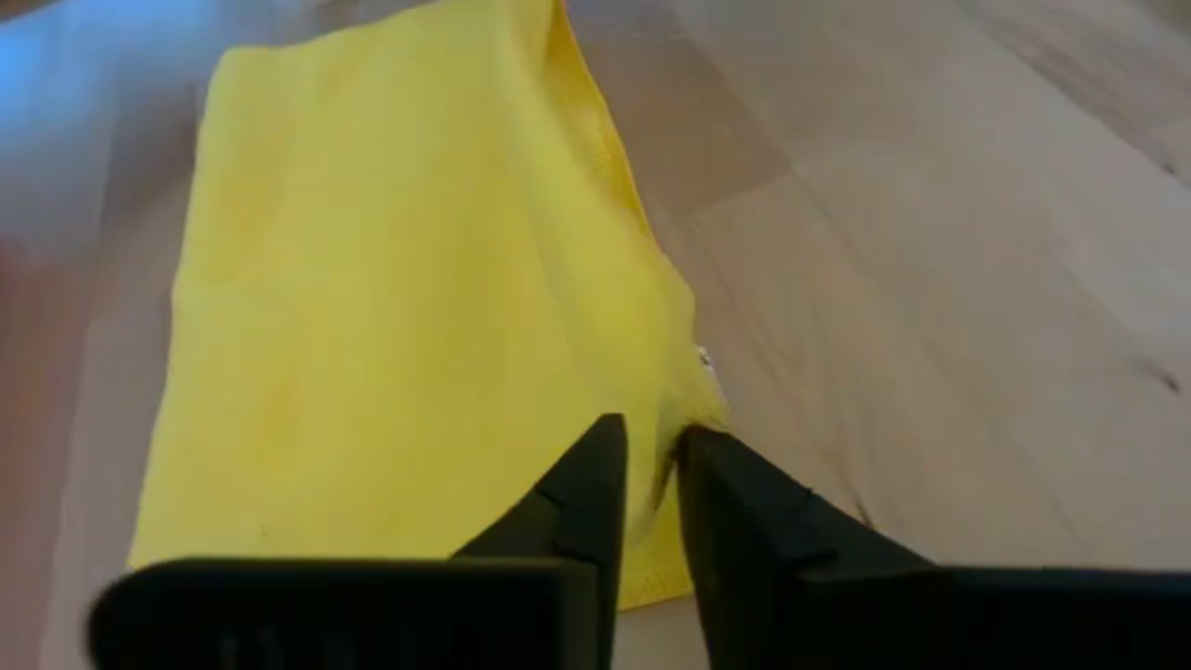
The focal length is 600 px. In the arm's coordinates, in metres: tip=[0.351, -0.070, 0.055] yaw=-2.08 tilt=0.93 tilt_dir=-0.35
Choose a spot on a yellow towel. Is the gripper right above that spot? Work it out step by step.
Yellow towel: pixel (432, 296)
Spot straight below the gripper: (688, 535)
Offset right in the image ≈ -0.077 m
Offset up in the image ≈ 0.077 m
Image right, in the arm's axes = (cos(yaw), sin(yaw)) = (cos(-2.08), sin(-2.08)) = (-0.487, -0.873)
Image up, in the arm's axes = (-sin(yaw), cos(yaw)) = (0.873, -0.487)
Move = offset right * image right + offset up * image up = -0.077 * (-0.487, -0.873) + 0.077 * (0.873, -0.487) = (0.105, 0.030) m
New position = tip + move = (0.351, -0.070) + (0.105, 0.030) = (0.456, -0.040) m
Distance to move = sqrt(0.105^2 + 0.030^2) = 0.109 m
Lined up (within 0.02 m)? 0.109 >= 0.02, so no
